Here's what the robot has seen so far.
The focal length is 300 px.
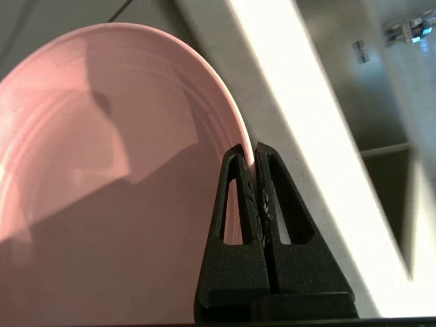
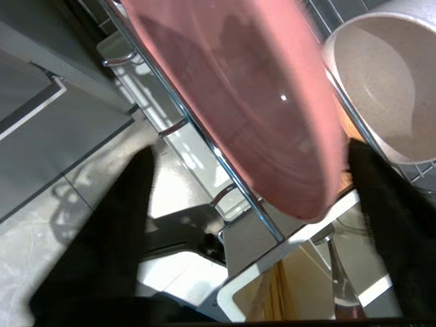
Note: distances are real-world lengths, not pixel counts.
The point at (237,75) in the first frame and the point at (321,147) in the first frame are 10 centimeters apart.
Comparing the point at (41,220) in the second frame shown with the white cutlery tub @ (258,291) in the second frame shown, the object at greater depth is the point at (41,220) in the second frame shown.
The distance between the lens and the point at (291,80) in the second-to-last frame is 26 centimeters.
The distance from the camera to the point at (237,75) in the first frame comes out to 25 centimeters.
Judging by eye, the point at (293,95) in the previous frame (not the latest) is 26 centimeters from the camera.
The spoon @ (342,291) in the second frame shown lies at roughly 20 centimeters from the camera.
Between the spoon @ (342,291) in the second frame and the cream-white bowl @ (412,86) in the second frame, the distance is 15 centimeters.
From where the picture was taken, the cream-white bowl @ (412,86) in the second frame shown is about 20 centimeters away.
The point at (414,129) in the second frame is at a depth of 21 centimeters.
